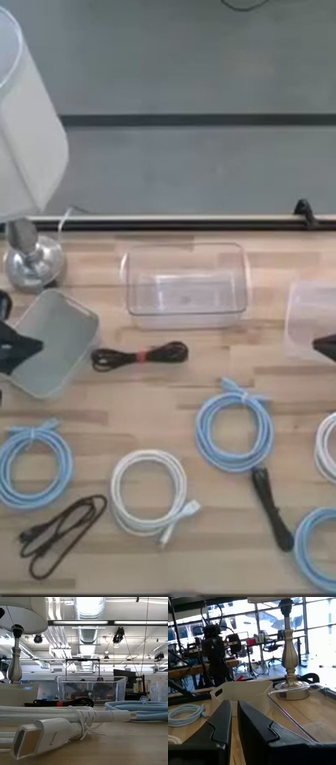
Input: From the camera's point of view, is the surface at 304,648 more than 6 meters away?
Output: No
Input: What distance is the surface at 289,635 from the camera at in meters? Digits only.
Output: 0.6
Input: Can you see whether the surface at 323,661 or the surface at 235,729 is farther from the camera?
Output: surface at 323,661
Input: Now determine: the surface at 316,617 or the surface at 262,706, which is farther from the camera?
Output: surface at 316,617
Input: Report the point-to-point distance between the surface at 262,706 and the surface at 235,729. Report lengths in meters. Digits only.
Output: 0.1
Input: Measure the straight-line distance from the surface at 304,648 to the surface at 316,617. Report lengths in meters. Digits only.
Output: 0.8
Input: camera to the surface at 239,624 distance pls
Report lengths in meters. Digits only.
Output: 4.6
